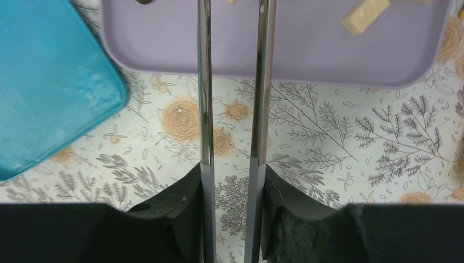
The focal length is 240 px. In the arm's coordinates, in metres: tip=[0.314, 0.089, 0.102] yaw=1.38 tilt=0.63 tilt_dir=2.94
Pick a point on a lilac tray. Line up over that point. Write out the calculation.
Lilac tray: pixel (384, 58)
Spot straight below the gripper: (232, 127)
Gap right in the image ≈ 0.147 m
Gap up in the image ≈ 0.069 m
Image right, in the arm's axes = (cos(yaw), sin(yaw)) = (cos(1.38), sin(1.38)) = (0.190, 0.982)
Image up, in the arm's axes = (-sin(yaw), cos(yaw)) = (-0.982, 0.190)
Move = gap right × image right + gap up × image up = 0.147 × (0.190, 0.982) + 0.069 × (-0.982, 0.190) = (-0.040, 0.157) m
New position = tip + move = (0.314, 0.089) + (-0.040, 0.157) = (0.274, 0.246) m
Distance to move = √((-0.040)² + 0.157²) = 0.162 m
Lined up before moving (within 0.02 m)? 0.162 ≥ 0.02, so no
